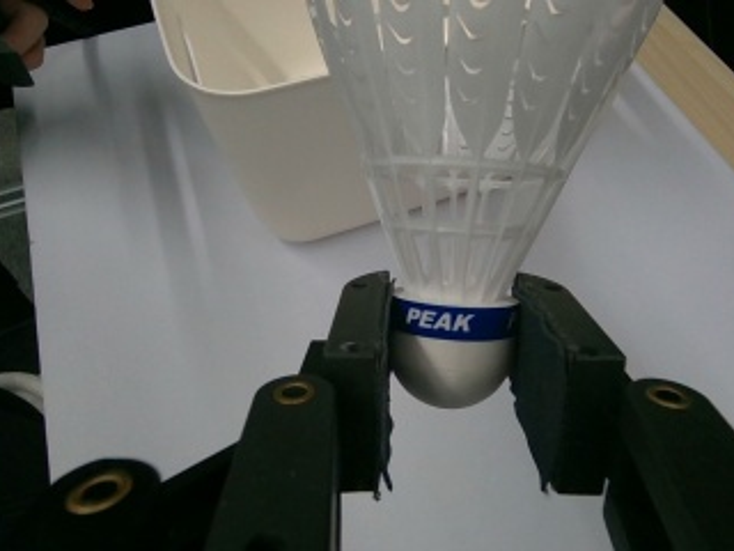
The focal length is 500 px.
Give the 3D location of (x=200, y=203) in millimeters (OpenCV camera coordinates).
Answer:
(-123, -54, 380)

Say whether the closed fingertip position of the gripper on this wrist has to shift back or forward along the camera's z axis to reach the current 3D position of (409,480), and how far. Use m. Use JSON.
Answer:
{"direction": "forward", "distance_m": 0.168}

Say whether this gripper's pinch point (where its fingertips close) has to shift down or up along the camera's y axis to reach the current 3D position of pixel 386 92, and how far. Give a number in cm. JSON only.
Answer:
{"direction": "up", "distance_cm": 3.0}

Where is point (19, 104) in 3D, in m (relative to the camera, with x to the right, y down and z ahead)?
(-0.291, -0.144, 0.437)

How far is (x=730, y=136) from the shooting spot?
0.408 m

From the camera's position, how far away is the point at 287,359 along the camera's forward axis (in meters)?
0.319

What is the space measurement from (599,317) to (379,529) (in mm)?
188

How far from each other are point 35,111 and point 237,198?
203 millimetres

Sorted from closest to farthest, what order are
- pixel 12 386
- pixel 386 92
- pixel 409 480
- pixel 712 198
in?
pixel 386 92, pixel 409 480, pixel 712 198, pixel 12 386

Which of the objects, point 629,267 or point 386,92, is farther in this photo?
point 629,267

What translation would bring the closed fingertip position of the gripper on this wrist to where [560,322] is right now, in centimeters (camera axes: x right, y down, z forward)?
(1.5, 0.1, -3.4)

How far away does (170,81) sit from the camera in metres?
0.439

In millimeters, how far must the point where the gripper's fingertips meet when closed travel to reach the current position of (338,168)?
189

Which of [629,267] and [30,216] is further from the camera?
[30,216]

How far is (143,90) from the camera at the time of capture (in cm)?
43.5

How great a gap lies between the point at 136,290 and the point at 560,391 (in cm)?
33.5

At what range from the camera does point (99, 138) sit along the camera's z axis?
0.414 metres

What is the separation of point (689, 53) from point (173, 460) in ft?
1.815

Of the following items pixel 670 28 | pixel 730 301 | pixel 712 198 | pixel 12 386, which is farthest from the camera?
pixel 670 28

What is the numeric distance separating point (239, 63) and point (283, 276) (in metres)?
0.180

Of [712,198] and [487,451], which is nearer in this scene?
[487,451]

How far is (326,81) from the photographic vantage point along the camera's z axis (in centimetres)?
22.5

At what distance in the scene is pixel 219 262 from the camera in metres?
0.356

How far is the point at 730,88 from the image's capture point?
0.434m

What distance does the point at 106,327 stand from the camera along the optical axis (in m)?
0.340

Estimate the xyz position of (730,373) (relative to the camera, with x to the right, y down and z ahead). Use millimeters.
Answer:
(226, 61, 293)
